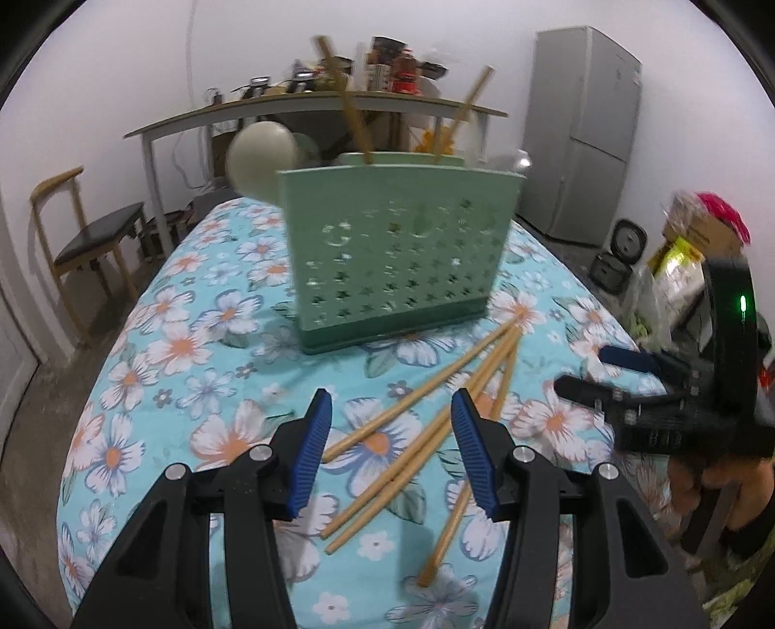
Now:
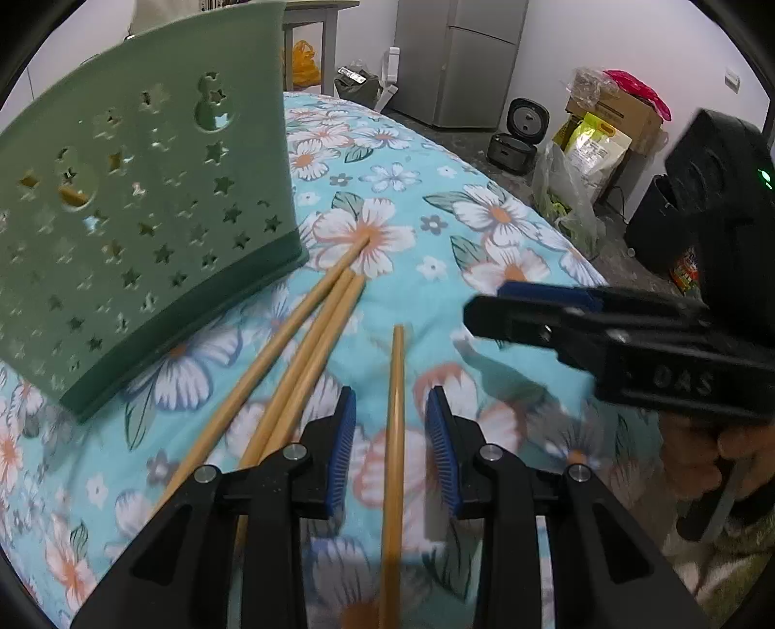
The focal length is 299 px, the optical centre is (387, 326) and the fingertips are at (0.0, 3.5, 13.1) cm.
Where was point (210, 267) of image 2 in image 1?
[430, 302]
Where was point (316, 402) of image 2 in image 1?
[494, 381]
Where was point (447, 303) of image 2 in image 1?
[561, 354]
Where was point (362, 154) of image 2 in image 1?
[516, 260]
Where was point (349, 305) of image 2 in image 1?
[513, 343]
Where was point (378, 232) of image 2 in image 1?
[527, 311]
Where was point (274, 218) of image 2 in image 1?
[477, 288]
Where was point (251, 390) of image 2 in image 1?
[462, 366]
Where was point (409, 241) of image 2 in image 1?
[543, 320]
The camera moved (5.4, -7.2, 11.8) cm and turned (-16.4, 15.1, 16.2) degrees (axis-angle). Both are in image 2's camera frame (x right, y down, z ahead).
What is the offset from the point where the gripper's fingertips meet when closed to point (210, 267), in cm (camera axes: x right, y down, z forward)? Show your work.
Same point in image 1: (430, 302)
Lens distortion: too large to triangulate
Depth by eye ≈ 12.5 cm
Right of the camera ≈ -8.6 cm
Down from the camera ≈ -2.9 cm
From the fingertips = (right, down, depth) − fingertips = (-8.6, -2.9, 12.5) − (0.0, 3.5, 13.1) = (-8.6, -6.4, -0.6) cm
Between the fingers? no
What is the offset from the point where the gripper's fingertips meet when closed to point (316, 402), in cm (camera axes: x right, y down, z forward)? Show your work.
Same point in image 1: (494, 381)
Lens distortion: small
With the camera's turn undone = (494, 381) rotated by (16.4, -15.1, -16.2) degrees = (410, 275)
Parallax in y = 275 − 402 = -127 px
Pixels from centre = 275 − 326 = -51 px
Depth = (focal length × move down − pixels from centre × move ahead) / parallax = (299 × (-7.2) − (-51) × 11.8) / (-127) = (-2152.8 − (-601.8)) / (-127) = -1551 / (-127) = 12.2 cm
Right of the camera ≈ -3.0 cm
Down from the camera ≈ 3.3 cm
From the fingertips = (right, down, depth) − fingertips = (-3.0, 3.3, 12.2) − (0.0, 3.5, 13.1) = (-3.0, -0.2, -0.9) cm
Between the fingers? maybe
